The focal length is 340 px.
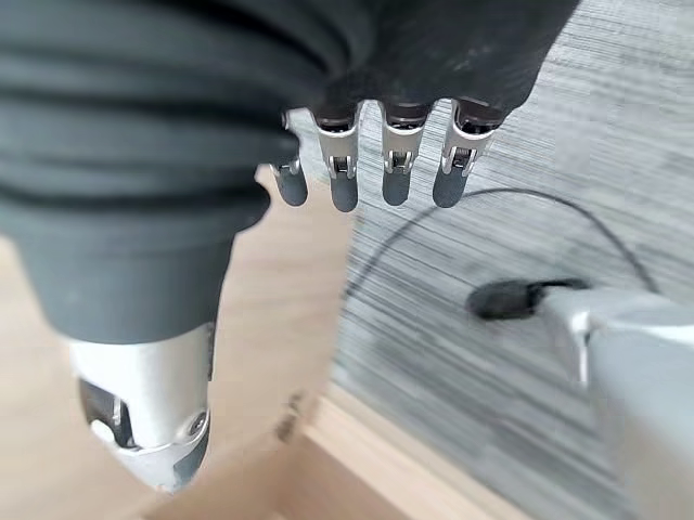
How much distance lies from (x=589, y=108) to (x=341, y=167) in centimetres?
56.8

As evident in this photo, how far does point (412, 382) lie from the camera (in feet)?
2.272

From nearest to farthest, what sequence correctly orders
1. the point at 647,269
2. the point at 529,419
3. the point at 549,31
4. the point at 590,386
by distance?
the point at 549,31
the point at 590,386
the point at 647,269
the point at 529,419

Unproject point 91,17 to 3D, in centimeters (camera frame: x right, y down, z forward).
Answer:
(-2.8, -3.0, 3.9)

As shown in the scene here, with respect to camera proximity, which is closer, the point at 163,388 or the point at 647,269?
the point at 163,388

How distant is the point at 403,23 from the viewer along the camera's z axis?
0.063 meters

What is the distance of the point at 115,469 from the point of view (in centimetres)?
36.4

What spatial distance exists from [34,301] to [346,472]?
25.04 inches

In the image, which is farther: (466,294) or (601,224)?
(466,294)

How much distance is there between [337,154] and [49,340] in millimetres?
289

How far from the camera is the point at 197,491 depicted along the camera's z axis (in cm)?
49.5

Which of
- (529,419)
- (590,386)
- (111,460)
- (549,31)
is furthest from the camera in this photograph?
(529,419)

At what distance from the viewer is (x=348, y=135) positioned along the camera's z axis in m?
0.135

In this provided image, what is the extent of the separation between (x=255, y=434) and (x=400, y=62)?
60.5cm

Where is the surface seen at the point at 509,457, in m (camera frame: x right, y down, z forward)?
(0.327, 0.330, 0.621)

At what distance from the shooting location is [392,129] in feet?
0.433

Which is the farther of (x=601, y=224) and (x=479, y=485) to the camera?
(x=479, y=485)

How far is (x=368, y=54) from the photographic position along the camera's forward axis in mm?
67

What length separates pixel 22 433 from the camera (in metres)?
0.278

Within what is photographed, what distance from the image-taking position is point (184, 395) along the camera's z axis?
8.1cm

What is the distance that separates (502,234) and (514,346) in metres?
0.197

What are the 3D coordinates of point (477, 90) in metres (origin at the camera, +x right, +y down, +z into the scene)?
(0.036, -0.046, 0.084)

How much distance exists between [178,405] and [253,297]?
403 millimetres
